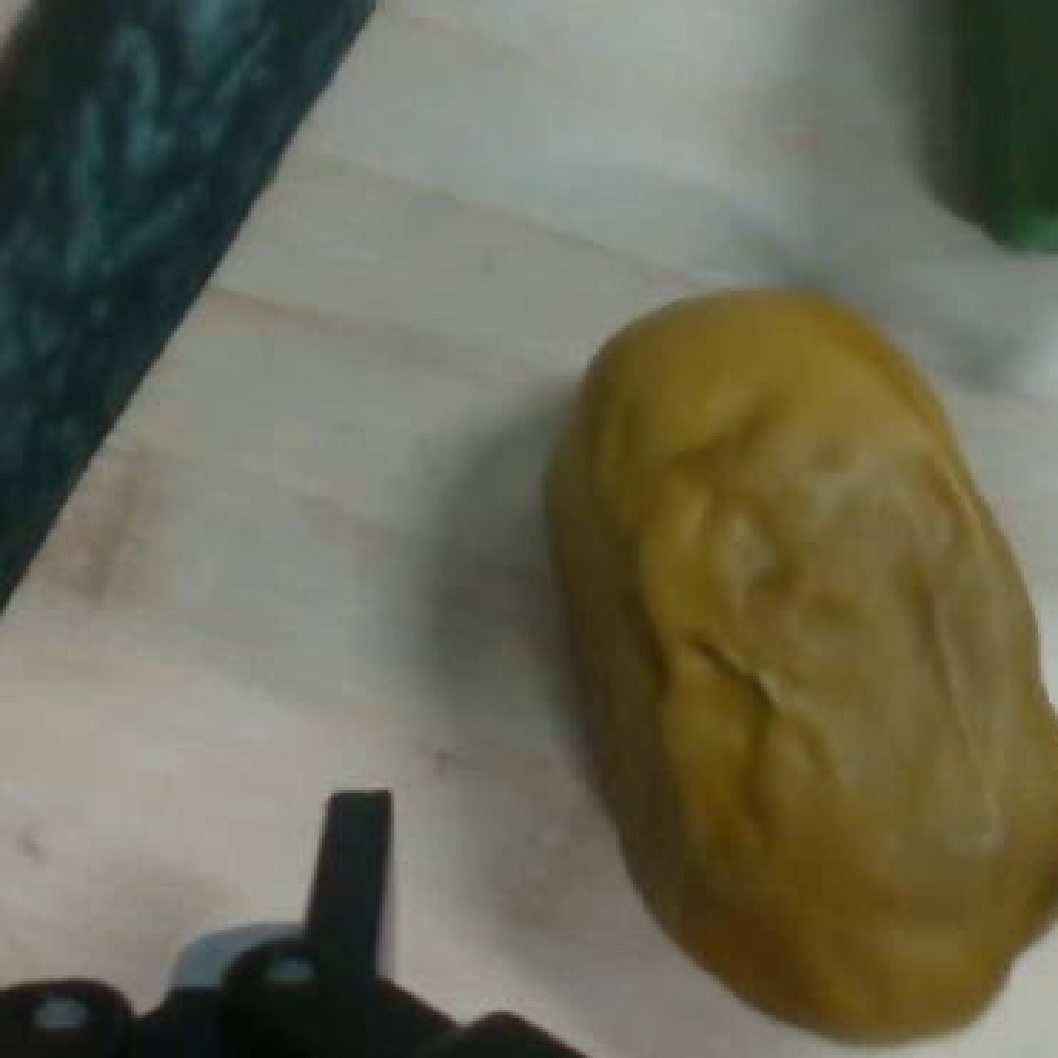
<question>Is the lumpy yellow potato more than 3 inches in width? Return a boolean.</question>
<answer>False</answer>
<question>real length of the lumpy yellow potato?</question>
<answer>3 inches</answer>
